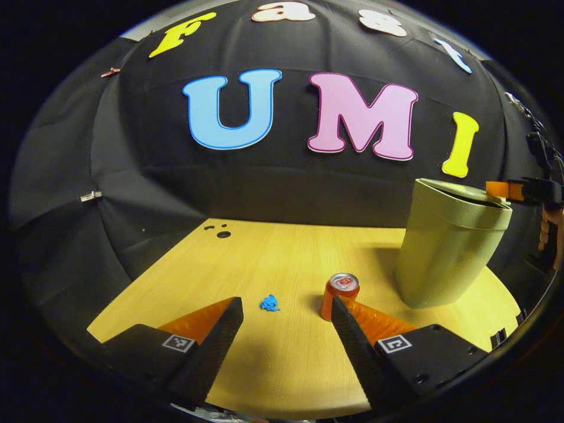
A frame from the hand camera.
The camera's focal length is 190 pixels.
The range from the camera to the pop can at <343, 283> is 0.292 meters.
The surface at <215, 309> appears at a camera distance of 0.121 meters.
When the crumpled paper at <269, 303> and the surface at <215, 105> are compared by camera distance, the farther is the surface at <215, 105>.
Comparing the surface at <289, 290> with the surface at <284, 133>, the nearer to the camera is the surface at <289, 290>.
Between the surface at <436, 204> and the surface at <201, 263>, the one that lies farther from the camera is the surface at <201, 263>.
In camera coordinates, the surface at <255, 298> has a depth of 0.383 meters.
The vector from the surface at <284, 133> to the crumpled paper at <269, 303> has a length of 0.541 meters.
